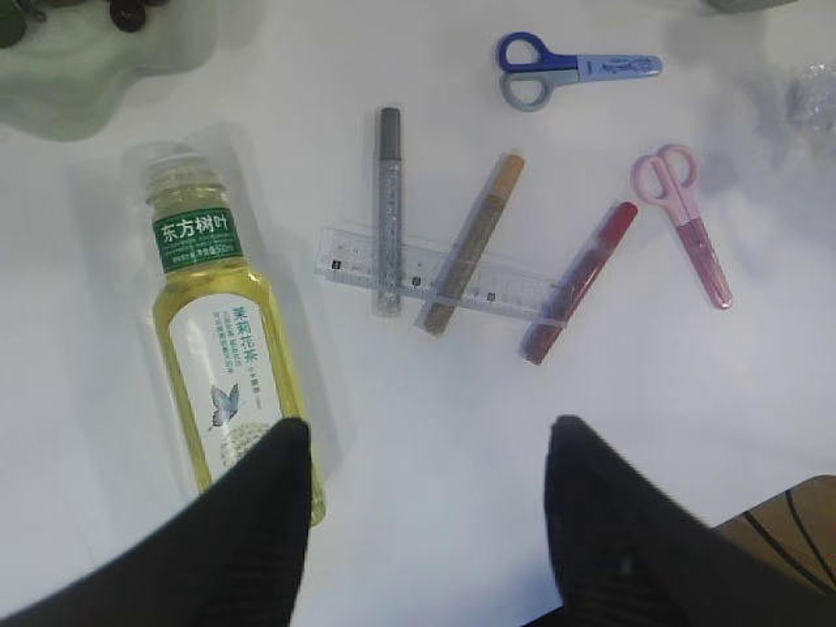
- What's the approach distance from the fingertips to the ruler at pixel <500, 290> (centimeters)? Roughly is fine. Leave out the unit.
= 29
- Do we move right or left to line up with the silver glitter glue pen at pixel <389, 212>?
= left
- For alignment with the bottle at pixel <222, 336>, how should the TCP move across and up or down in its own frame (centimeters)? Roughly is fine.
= left 10, down 6
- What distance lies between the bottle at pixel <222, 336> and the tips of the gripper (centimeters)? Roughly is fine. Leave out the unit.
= 22
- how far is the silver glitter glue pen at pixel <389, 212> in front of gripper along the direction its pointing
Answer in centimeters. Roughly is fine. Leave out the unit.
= 29
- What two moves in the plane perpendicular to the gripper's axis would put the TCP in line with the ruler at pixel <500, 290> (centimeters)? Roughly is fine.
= right 5, down 8
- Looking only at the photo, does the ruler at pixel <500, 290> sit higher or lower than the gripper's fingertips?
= higher
